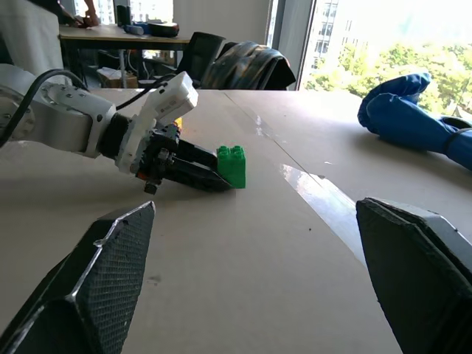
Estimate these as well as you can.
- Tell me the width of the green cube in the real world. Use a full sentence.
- The green cube measures 3.4 cm across.
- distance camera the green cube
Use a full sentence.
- The camera sees the green cube at a depth of 34.2 cm.
